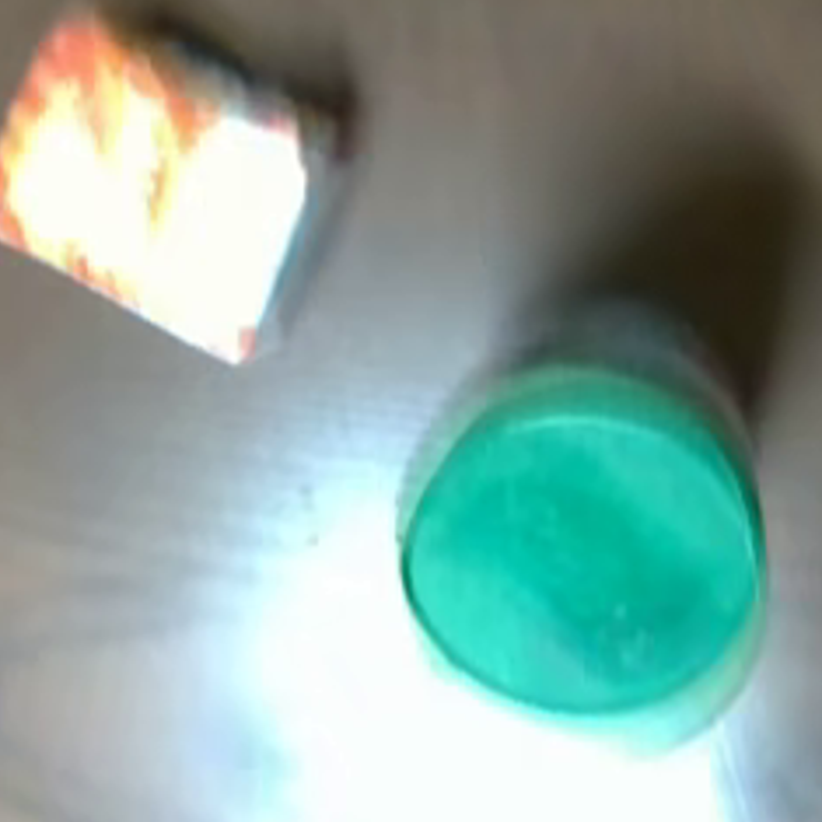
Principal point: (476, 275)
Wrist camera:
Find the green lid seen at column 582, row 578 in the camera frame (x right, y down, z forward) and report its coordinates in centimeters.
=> (1.7, 5.0, 18.5)
